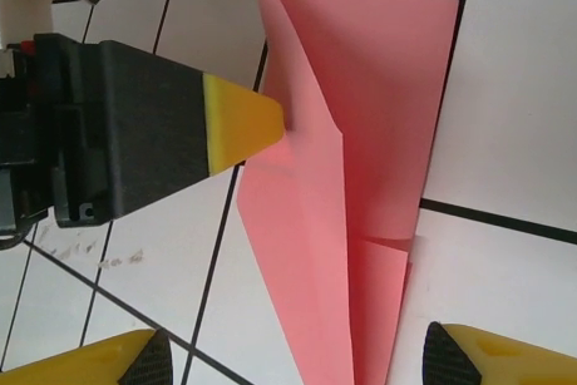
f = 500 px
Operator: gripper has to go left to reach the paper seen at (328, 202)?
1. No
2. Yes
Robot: 1. No
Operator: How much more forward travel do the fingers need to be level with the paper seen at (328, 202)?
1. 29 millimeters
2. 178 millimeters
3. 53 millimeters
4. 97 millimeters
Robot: 4. 97 millimeters
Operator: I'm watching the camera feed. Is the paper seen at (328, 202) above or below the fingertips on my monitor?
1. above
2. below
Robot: 1. above
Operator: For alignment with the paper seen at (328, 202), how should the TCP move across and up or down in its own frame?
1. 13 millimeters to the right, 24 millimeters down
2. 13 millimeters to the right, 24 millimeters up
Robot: 1. 13 millimeters to the right, 24 millimeters down
